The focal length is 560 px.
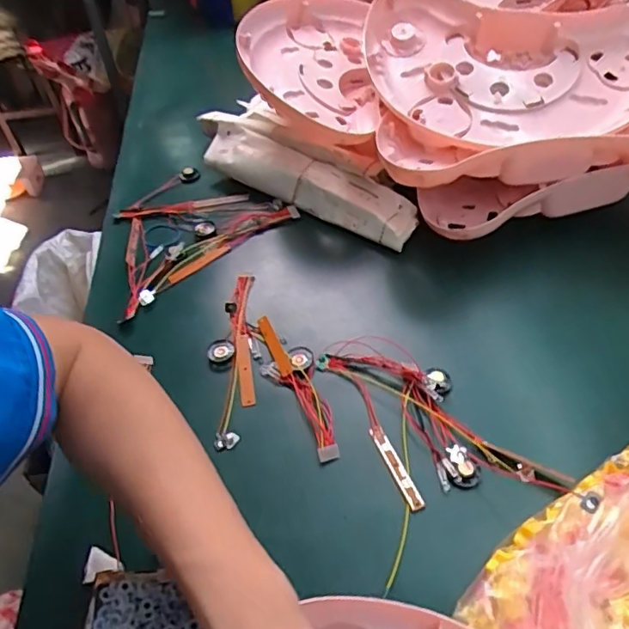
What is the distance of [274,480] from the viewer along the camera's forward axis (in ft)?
1.57

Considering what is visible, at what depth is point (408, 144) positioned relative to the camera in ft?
2.14

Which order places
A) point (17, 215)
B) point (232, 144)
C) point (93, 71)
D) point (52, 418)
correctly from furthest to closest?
point (17, 215), point (93, 71), point (232, 144), point (52, 418)

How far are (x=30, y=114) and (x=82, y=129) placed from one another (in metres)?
0.38

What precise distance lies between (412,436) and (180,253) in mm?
346

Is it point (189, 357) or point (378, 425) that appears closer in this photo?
point (378, 425)

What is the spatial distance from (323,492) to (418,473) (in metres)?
0.08

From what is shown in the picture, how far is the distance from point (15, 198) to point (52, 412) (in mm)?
2004

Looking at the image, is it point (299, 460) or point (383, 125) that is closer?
point (299, 460)

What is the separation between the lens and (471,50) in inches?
26.72

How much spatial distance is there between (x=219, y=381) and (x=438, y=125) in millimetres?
377

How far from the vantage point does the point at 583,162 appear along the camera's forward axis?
0.58m

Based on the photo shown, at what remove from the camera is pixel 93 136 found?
1941 mm

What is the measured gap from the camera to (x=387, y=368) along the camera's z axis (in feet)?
1.74

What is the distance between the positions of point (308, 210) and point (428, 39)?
26.0 cm

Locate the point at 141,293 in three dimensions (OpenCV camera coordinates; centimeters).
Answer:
(-19.2, -2.3, 62.4)

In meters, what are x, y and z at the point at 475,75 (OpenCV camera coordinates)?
(0.190, -0.283, 0.666)

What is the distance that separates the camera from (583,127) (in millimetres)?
628

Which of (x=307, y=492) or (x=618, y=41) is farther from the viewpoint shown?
(x=618, y=41)

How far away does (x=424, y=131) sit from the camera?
0.64 metres

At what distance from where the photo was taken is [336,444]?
0.48m

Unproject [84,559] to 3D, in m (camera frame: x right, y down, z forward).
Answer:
(-0.179, 0.191, 0.440)

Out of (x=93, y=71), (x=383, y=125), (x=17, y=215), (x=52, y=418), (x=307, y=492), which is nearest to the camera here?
(x=52, y=418)
